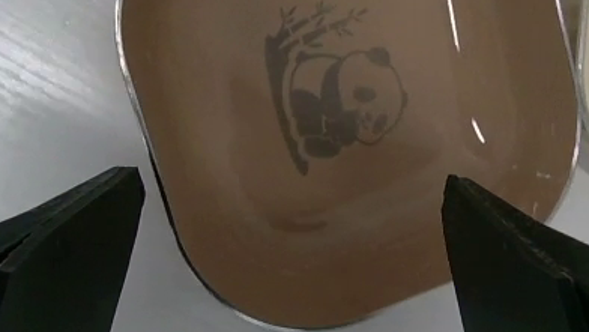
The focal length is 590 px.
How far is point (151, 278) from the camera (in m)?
0.202
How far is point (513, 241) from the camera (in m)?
0.098
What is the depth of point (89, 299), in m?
0.119
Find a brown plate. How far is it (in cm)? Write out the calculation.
Pixel: (343, 35)
Edge pixels: (146, 132), (563, 28)
Size in the image = √((563 - 146)² + (132 - 28)²) = 430 px
Physical size ≈ 14.7 cm
Depth = focal length × physical size / size in the image = 590 × 14.7 / 430 = 20.2 cm
